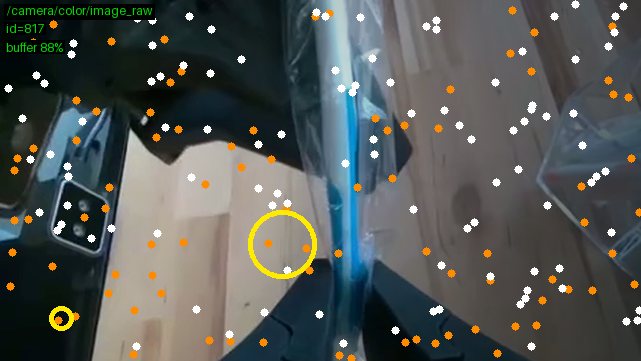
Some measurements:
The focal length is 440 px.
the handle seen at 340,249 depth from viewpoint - 10 cm
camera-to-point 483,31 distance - 32 cm
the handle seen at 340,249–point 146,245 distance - 25 cm
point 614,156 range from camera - 19 cm
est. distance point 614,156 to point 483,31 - 15 cm
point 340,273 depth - 10 cm
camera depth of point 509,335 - 23 cm
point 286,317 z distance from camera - 7 cm
